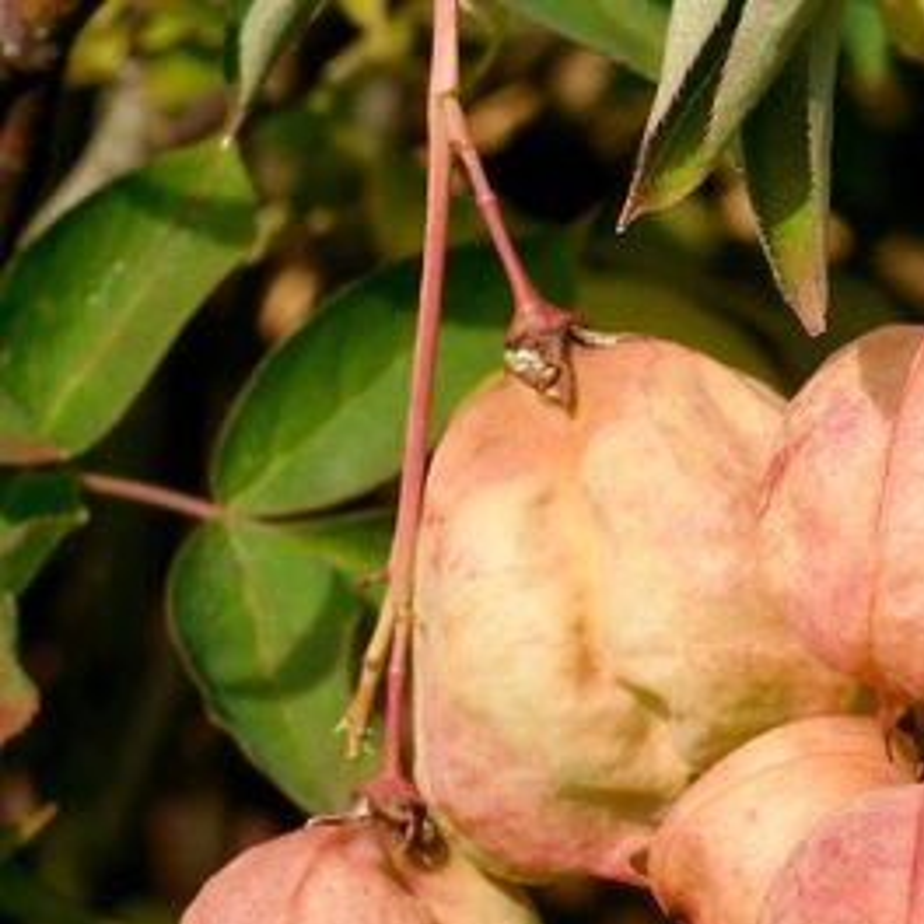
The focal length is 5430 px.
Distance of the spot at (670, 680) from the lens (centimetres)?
31.8 cm.
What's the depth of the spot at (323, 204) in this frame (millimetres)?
451 mm.
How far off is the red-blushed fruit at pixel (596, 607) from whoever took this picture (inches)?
12.8 in.
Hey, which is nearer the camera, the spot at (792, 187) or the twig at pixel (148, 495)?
The spot at (792, 187).
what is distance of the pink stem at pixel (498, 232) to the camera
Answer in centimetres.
33.9 cm.
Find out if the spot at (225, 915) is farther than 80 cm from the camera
No.
